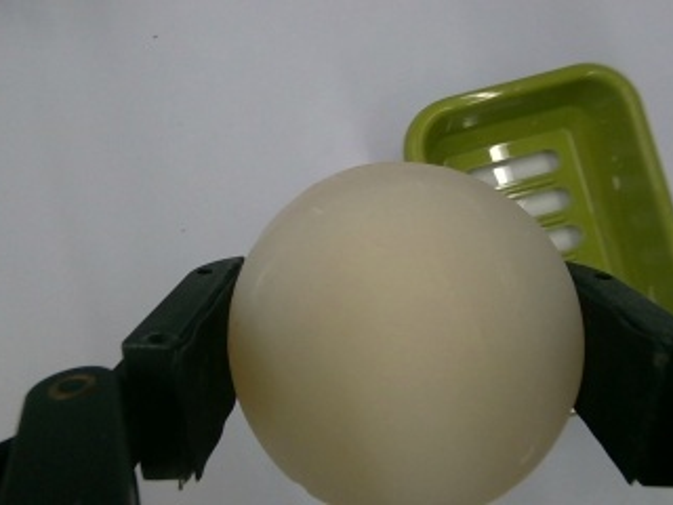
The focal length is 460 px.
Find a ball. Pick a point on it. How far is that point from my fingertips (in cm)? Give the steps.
Where the fingertips would meet: pixel (386, 278), depth ≈ 11.2 cm
Ball: pixel (404, 337), depth ≈ 6.9 cm
Ahead = object depth - fingertip depth = 6.9 - 11.2 = -4.3 cm
Right of the fingertips ≈ -0.1 cm
Down from the fingertips ≈ 0.6 cm
Total distance = sqrt(ahead^2 + right^2 + down^2) = sqrt((-4.3)^2 + (-0.1)^2 + 0.6^2) = 4.3 cm
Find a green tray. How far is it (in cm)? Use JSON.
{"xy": [545, 133], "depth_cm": 20.0}
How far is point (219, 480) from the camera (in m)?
0.204
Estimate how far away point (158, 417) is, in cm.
6.6
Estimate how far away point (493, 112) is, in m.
0.187
